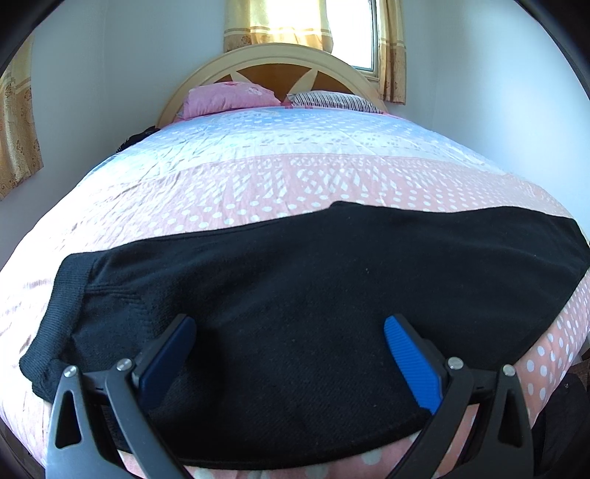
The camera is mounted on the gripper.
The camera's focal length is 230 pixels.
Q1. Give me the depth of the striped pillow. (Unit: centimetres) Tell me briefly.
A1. 127.6 cm, roughly.

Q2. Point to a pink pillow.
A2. x=229, y=98

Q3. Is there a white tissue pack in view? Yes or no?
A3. no

